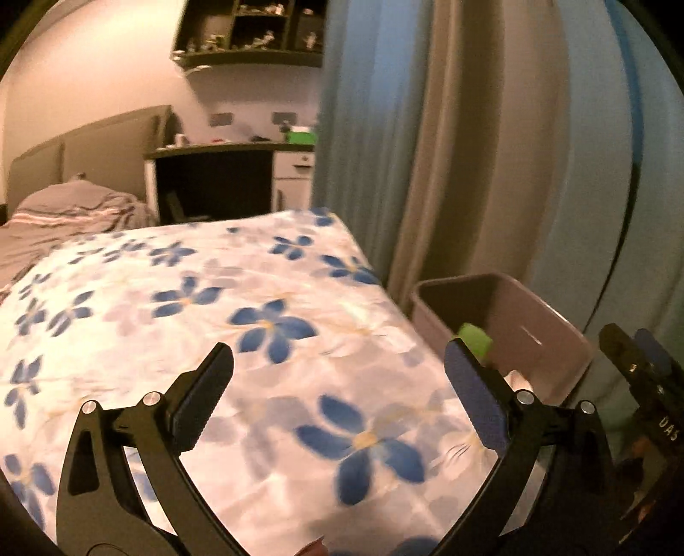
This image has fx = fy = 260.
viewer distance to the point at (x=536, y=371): 31.6 cm
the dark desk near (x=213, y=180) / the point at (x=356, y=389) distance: 151.1 cm
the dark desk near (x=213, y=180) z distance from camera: 135.5 cm
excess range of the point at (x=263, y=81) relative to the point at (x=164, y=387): 122.5 cm
